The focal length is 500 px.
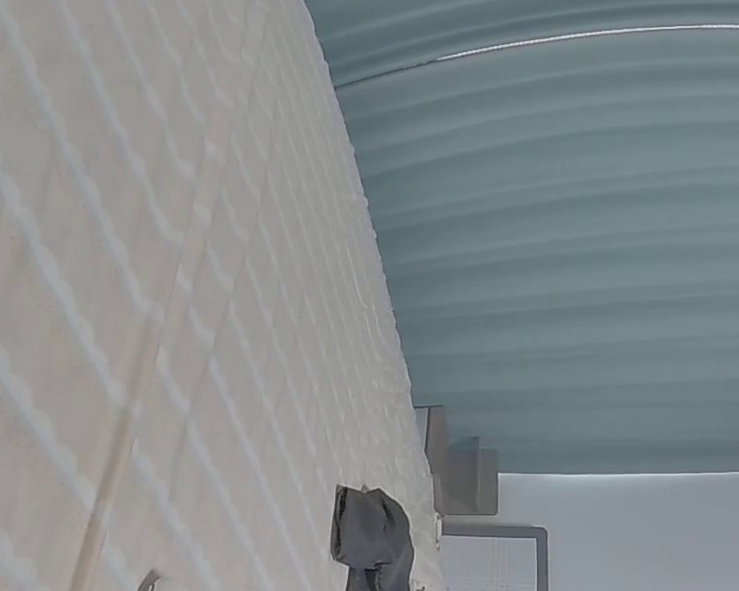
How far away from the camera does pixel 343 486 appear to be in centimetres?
81.3

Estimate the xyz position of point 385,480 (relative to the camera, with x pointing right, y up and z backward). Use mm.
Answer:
(53, -434, -1162)

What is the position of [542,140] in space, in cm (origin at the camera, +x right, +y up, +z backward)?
(49.4, 44.2, -146.5)

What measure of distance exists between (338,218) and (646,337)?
1.27 m

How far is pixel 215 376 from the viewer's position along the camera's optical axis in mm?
497

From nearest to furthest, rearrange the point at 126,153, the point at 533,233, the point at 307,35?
the point at 126,153, the point at 307,35, the point at 533,233

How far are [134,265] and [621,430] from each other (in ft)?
6.87

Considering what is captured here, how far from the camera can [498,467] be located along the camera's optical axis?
2242mm

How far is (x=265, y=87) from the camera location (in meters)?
0.79

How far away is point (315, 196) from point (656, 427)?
69.19 inches

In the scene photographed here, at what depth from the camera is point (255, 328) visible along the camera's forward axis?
606mm

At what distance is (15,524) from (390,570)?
0.79 meters

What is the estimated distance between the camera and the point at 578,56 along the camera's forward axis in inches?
52.22

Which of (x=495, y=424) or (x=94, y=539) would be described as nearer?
(x=94, y=539)

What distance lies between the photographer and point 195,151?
21.08 inches

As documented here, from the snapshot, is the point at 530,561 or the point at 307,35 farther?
the point at 530,561

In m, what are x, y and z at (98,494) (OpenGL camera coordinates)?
(-0.193, -0.140, -0.302)

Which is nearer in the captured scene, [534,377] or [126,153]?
[126,153]

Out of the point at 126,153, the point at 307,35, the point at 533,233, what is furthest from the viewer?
the point at 533,233

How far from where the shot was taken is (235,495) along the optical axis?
1.635ft

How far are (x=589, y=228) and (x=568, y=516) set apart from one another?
1.16 metres

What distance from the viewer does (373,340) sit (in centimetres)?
119.8

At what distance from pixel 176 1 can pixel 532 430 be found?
1984 millimetres
